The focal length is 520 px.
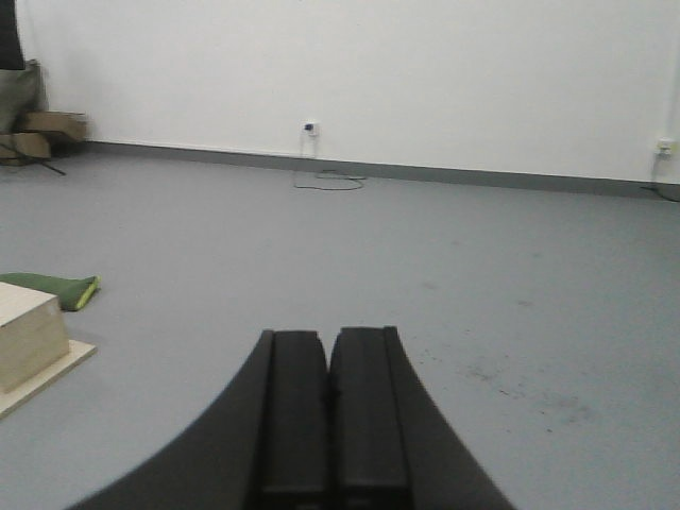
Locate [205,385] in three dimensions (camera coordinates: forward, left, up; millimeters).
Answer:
(1529, 354, -446)

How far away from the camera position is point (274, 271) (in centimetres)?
220.8

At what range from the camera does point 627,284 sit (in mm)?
2031

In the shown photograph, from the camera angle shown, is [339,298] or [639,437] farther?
[339,298]

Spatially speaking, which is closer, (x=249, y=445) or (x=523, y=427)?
(x=249, y=445)

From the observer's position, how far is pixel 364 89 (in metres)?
3.30

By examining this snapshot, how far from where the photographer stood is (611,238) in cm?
243.7

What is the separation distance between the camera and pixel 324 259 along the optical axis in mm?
2310

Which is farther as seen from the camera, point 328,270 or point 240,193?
point 240,193

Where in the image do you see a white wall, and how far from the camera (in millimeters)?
[425,74], 3133 millimeters

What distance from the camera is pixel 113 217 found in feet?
9.57

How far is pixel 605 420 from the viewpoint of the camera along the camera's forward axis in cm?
135.7

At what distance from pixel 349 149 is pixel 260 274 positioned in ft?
5.12

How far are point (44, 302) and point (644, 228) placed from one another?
8.343ft

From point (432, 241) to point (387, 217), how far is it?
0.39m

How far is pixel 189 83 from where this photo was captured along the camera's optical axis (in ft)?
12.30

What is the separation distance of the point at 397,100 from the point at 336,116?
42.5 cm

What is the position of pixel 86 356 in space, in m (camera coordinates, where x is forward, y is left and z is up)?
(1.674, 0.762, -0.395)

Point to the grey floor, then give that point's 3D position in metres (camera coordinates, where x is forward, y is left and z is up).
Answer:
(446, 256), at (2.301, -0.520, -0.110)

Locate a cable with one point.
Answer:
(310,128)
